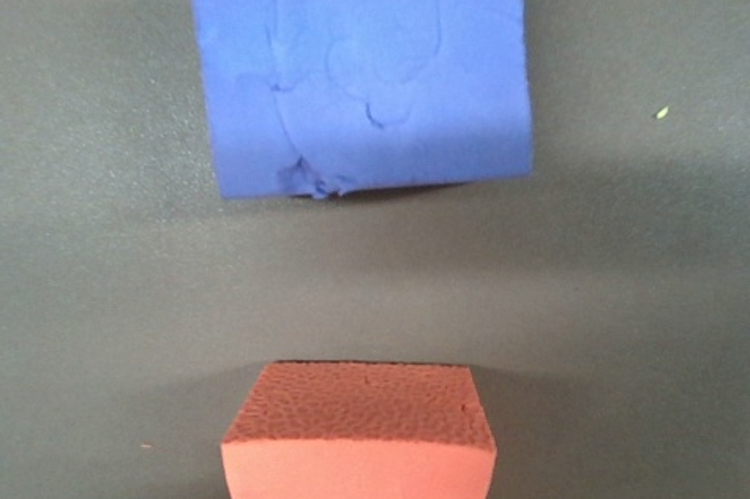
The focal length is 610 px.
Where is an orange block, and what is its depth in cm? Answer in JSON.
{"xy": [360, 465], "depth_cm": 13.0}
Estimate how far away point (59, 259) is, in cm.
18.0
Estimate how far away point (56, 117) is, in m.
0.17
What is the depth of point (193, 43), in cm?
16.7
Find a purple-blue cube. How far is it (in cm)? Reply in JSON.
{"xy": [363, 62], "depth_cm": 11.2}
